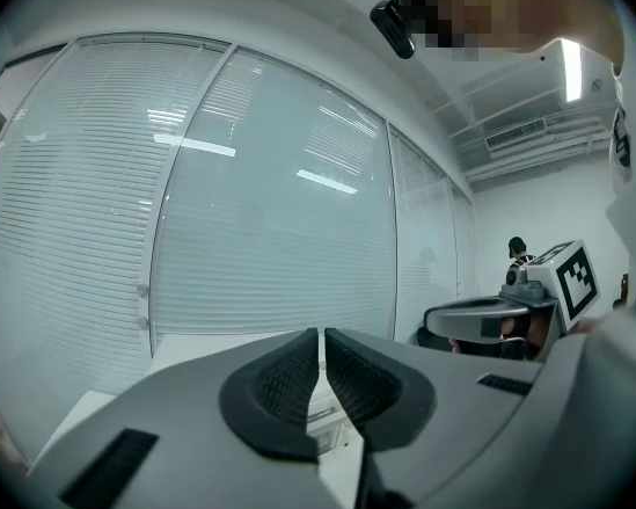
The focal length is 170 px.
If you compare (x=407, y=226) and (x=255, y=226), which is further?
(x=407, y=226)

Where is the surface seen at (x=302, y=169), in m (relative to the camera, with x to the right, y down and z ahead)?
(-0.061, -0.345, 0.664)

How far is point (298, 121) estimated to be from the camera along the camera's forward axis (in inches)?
26.17

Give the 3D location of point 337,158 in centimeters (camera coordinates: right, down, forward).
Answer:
(9.5, -46.0, 76.4)

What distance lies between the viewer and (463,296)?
159.0cm

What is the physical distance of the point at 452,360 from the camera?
0.063 meters

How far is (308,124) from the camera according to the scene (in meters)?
0.691

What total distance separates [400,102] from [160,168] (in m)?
1.880

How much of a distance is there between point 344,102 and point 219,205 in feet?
3.124

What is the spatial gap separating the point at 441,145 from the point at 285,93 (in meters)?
2.025

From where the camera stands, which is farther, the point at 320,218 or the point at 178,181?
the point at 320,218

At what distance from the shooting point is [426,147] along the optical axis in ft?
4.433

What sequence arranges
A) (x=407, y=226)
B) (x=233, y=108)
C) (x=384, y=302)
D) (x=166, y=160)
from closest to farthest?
(x=166, y=160) < (x=233, y=108) < (x=384, y=302) < (x=407, y=226)

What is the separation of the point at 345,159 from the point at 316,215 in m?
0.358

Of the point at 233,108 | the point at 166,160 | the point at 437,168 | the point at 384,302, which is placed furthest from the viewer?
the point at 437,168

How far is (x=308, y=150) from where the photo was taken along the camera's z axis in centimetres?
68.4

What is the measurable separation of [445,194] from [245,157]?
1.817 meters

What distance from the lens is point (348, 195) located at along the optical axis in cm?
77.6

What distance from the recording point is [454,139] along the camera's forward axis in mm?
1967

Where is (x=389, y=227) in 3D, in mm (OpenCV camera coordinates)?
(396, -145, 916)

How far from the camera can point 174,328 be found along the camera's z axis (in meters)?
0.414

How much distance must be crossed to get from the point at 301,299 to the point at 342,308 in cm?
19.5

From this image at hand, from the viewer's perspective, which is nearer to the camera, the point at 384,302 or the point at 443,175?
the point at 384,302
